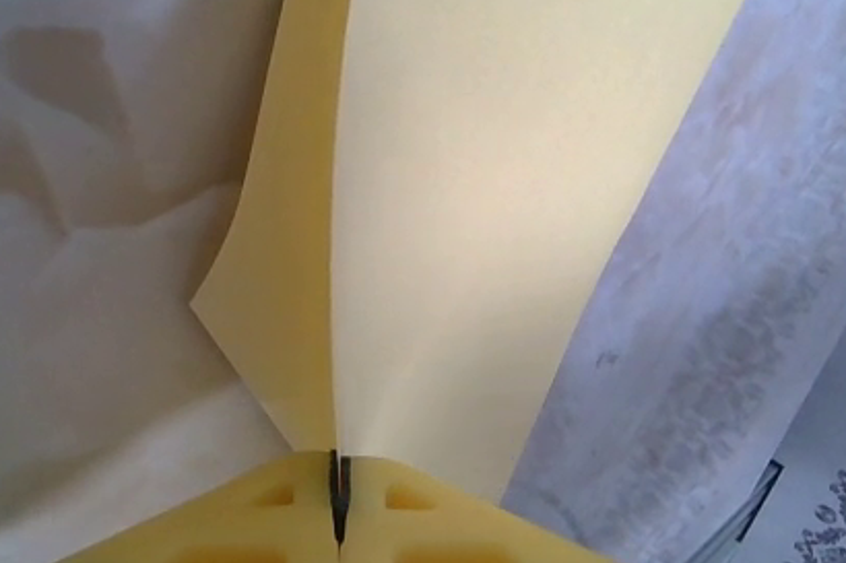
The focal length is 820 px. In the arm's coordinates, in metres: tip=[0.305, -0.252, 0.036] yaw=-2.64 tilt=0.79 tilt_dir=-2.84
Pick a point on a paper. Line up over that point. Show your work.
Paper: at (558, 71)
Where the gripper would land: (252, 422)
Gap right in the picture ≈ 0.064 m
Gap up in the picture ≈ 0.028 m
Picture right, in the arm's axes = (cos(yaw), sin(yaw)) = (cos(-2.64), sin(-2.64)) = (-0.877, -0.481)
Picture up, in the arm's axes = (-sin(yaw), cos(yaw)) = (0.481, -0.877)
Move = gap right * picture right + gap up * picture up = 0.064 * (-0.877, -0.481) + 0.028 * (0.481, -0.877) = (-0.043, -0.055) m
Target = tip + move = (0.305, -0.252) + (-0.043, -0.055) = (0.262, -0.307) m
Distance to move = sqrt((-0.043)^2 + (-0.055)^2) = 0.070 m
Lined up to begin with (within 0.02 m)? 0.070 >= 0.02, so no
